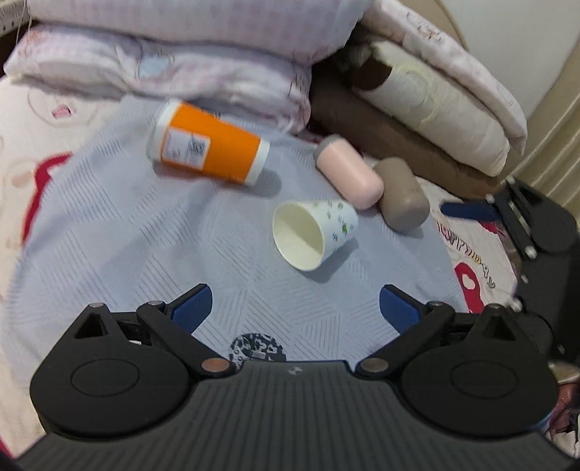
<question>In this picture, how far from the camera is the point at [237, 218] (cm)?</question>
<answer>29.4 cm</answer>
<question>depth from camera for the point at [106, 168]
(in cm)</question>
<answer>25.6 cm</answer>
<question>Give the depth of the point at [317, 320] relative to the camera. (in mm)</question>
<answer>252 mm</answer>
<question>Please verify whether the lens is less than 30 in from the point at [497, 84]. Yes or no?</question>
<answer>yes</answer>
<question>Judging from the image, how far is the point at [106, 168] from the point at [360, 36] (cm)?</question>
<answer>51.6 cm</answer>
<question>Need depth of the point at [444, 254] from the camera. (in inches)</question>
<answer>16.5 in</answer>
